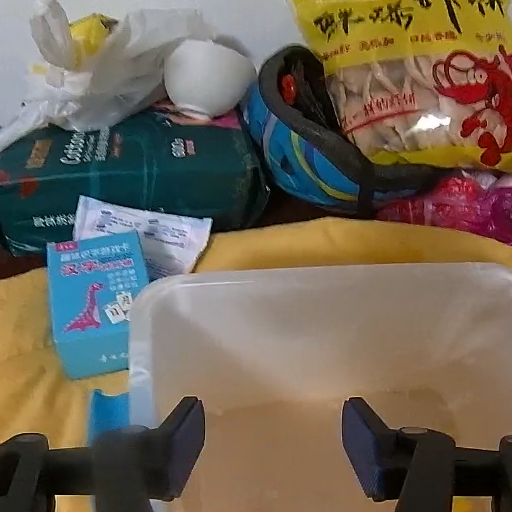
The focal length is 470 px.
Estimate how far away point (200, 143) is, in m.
0.454
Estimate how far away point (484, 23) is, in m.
0.415
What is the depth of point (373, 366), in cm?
37.3
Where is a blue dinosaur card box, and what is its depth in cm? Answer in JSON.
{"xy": [96, 308], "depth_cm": 34.0}
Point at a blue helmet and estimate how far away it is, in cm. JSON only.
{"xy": [305, 156], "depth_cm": 45.2}
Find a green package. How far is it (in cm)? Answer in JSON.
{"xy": [127, 181], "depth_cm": 42.2}
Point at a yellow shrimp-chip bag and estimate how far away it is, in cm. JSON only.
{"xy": [419, 61], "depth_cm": 43.7}
